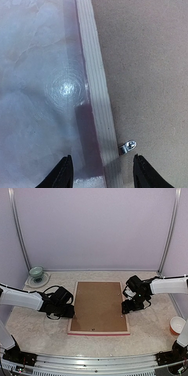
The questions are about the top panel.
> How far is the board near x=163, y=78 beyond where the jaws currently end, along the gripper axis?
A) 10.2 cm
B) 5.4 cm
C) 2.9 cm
B
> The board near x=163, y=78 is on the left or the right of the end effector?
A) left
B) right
B
